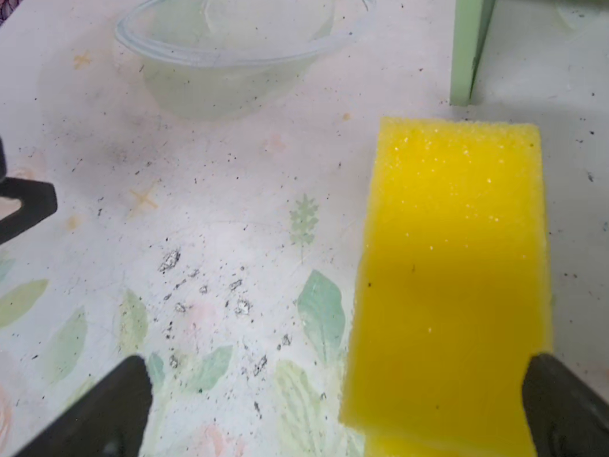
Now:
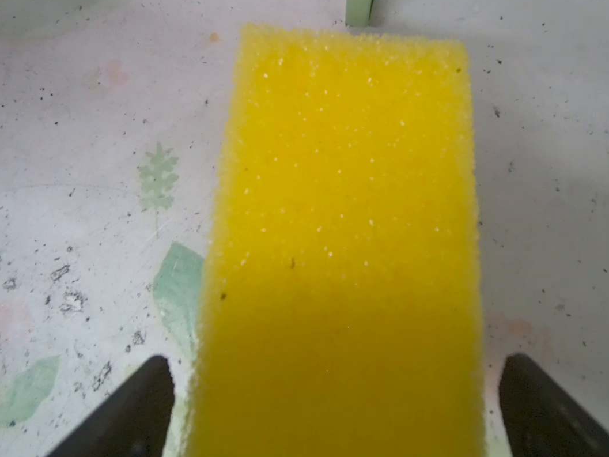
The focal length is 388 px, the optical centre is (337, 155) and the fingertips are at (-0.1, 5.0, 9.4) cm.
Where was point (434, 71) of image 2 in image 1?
[513, 145]
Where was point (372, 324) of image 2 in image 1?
[468, 312]
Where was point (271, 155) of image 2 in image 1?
[399, 199]
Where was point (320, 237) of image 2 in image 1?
[432, 253]
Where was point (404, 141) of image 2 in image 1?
[490, 193]
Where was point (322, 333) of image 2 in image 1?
[433, 315]
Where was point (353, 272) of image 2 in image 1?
[454, 277]
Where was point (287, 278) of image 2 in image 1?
[410, 277]
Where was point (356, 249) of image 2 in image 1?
[457, 263]
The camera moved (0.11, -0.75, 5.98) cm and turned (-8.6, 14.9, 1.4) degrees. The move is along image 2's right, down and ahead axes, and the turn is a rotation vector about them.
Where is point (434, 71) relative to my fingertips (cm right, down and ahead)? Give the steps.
Same point in image 1: (513, 145)
Lens distortion: small
With the camera's turn undone = (513, 145) rotated by (8.6, -14.9, -1.4) degrees = (403, 86)
Parallax in x = 403 - 434 = -31 px
Pixels from centre = 403 - 337 = 66 px
Depth = (focal length · move right - pixels from centre · move ahead) / parallax = (388 · 0.11 - 66 · 5.98) / (-31) = (42.68 - 394.68) / (-31) = -352 / (-31) = 11.4 cm
Right of the camera ≈ 2.9 cm
Down from the camera ≈ -2.3 cm
From the fingertips = (right, down, depth) - fingertips = (2.9, -2.3, 11.4) - (-0.1, 5.0, 9.4) = (3.0, -7.3, 2.0) cm
Would closing now pinch that exact spot? no
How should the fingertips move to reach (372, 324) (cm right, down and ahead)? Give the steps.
Same point in image 1: (468, 312)
Lens distortion: small
With the camera's turn undone = (468, 312) rotated by (8.6, -14.9, -1.4) degrees = (362, 240)
Parallax in y = 240 - 324 = -84 px
Pixels from centre = 240 - 155 = 85 px
Depth = (focal length · move down - pixels from centre · move ahead) / parallax = (388 · (-0.75) - 85 · 5.98) / (-84) = (-291 - 508.3) / (-84) = -799.3 / (-84) = 9.5 cm
Right of the camera ≈ 0.9 cm
Down from the camera ≈ 3.9 cm
From the fingertips = (right, down, depth) - fingertips = (0.9, 3.9, 9.5) - (-0.1, 5.0, 9.4) = (1.0, -1.1, 0.1) cm
Would closing now pinch that exact spot? maybe
